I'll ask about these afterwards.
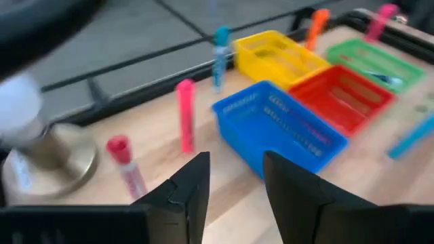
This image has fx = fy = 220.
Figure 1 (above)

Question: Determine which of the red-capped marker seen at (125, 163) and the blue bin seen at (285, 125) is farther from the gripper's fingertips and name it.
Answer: the blue bin

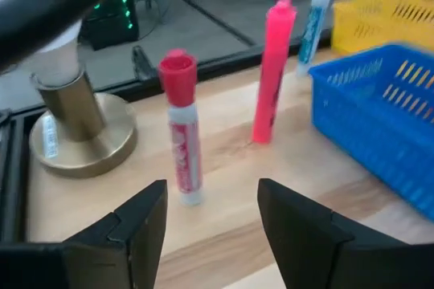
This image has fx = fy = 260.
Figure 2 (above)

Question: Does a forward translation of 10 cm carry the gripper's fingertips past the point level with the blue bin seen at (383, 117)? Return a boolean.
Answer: true

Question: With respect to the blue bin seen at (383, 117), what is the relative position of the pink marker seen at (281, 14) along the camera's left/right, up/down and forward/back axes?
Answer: left: 7.5 cm; up: 6.5 cm; back: 1.1 cm

